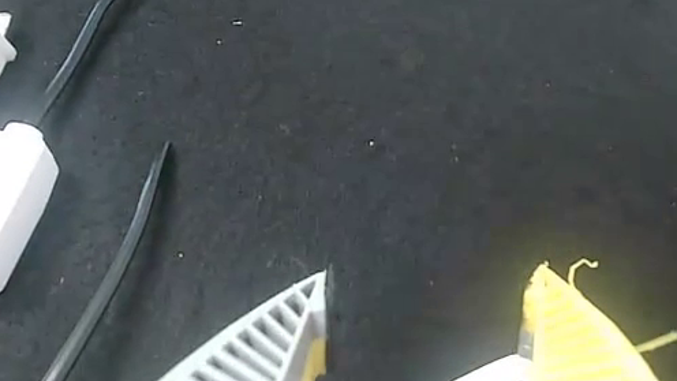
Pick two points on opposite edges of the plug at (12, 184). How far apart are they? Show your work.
Physical size ≈ 4.8 cm
Endpoints: (12, 123), (12, 273)
Size in the image = 273 - 123 = 150 px
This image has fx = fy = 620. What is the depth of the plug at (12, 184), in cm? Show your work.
Distance = focal length · physical size / size in the image = 620 · 4.8 / 150 = 19.8 cm
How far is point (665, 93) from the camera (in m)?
0.26
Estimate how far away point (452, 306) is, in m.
0.20
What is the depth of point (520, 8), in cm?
28.2
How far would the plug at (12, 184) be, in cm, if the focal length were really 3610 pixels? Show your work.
Distance = focal length · physical size / size in the image = 3610 · 4.8 / 150 = 115.5 cm
